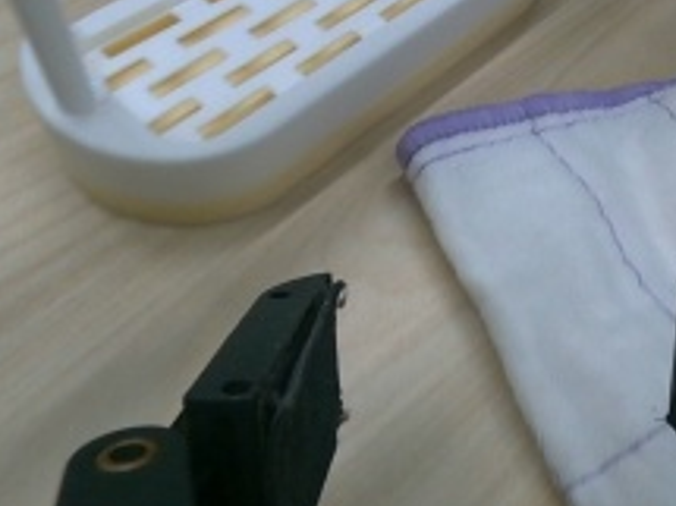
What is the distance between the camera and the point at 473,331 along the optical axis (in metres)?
0.16

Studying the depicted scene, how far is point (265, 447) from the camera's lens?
0.07m

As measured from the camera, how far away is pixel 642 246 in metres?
0.17

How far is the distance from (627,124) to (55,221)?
0.491 ft

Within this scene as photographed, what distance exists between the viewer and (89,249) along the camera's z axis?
168 millimetres

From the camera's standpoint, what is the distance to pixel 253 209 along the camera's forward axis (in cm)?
17.1

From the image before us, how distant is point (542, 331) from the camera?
0.15 metres

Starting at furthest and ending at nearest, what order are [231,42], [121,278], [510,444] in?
[231,42]
[121,278]
[510,444]

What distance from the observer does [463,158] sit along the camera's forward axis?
17.6 centimetres

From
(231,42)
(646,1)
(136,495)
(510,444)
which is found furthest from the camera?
(646,1)

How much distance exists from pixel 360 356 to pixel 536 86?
0.332 feet

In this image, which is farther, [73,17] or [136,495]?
[73,17]

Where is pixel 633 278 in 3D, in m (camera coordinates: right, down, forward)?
(0.074, 0.006, 0.163)

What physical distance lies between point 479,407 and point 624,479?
0.04 m

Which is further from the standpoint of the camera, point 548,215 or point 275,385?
point 548,215

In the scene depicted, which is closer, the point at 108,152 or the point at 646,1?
the point at 108,152

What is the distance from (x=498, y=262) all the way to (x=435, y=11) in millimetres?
70

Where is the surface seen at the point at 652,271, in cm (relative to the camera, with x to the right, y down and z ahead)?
(8.0, 0.5, 16.3)

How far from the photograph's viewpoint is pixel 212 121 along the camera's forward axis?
0.17 meters

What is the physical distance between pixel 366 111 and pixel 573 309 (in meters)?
0.07

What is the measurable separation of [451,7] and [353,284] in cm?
8.0

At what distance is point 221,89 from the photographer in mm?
178

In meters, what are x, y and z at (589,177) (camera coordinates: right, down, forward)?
(0.067, -0.020, 0.175)
